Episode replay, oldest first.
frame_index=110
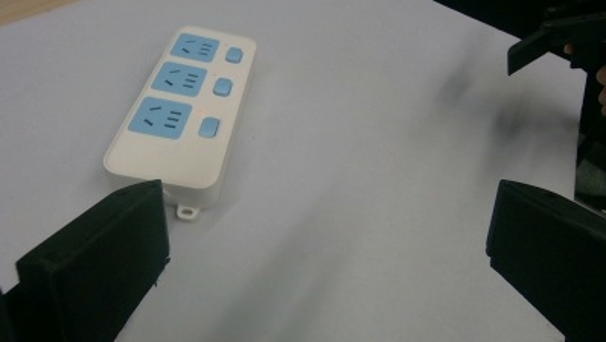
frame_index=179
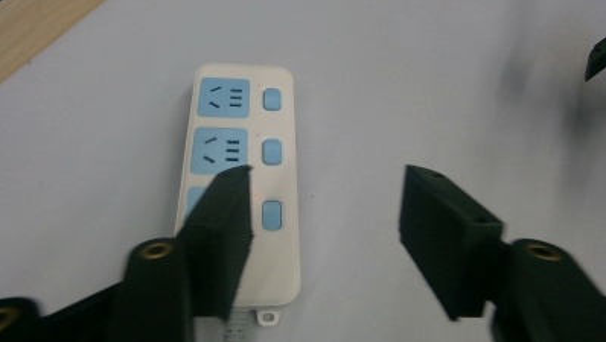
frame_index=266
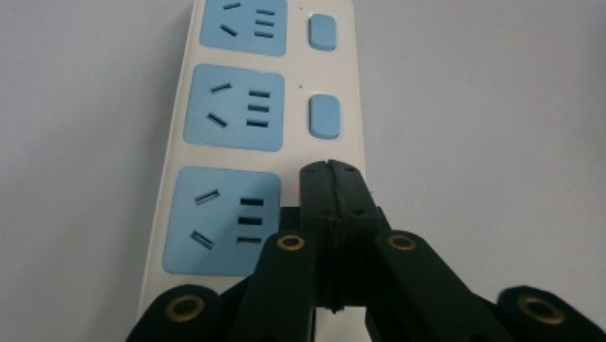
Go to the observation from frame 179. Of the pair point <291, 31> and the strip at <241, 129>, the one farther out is point <291, 31>.
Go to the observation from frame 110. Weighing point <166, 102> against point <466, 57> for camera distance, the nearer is point <166, 102>.
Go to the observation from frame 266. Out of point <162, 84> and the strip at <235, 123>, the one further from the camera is point <162, 84>.
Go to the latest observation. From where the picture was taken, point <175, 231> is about ten centimetres away.
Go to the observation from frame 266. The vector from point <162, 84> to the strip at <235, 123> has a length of six centimetres.
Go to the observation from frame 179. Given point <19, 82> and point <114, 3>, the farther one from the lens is point <114, 3>.
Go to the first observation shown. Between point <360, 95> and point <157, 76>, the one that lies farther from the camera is point <360, 95>.
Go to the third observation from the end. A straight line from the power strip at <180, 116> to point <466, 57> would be thirty-five centimetres long.
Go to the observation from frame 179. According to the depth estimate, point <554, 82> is thirty-two centimetres from the camera.
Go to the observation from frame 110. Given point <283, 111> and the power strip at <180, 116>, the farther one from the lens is point <283, 111>.
